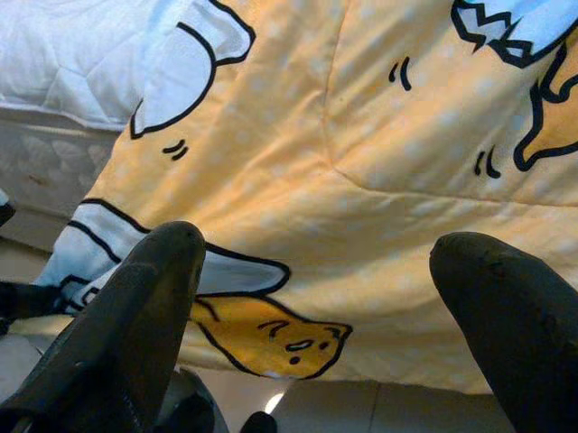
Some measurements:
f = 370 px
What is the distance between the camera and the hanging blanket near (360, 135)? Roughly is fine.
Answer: 27 centimeters
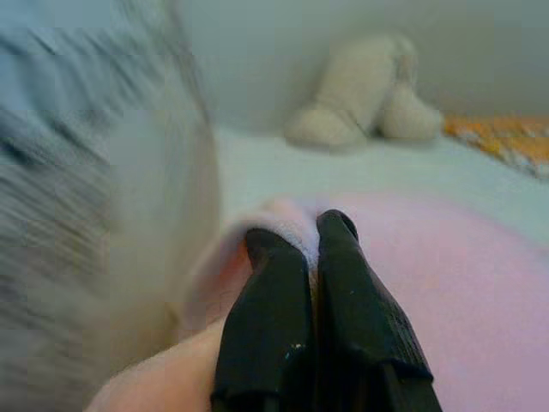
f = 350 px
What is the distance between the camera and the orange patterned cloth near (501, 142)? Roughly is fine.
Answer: 116 centimeters
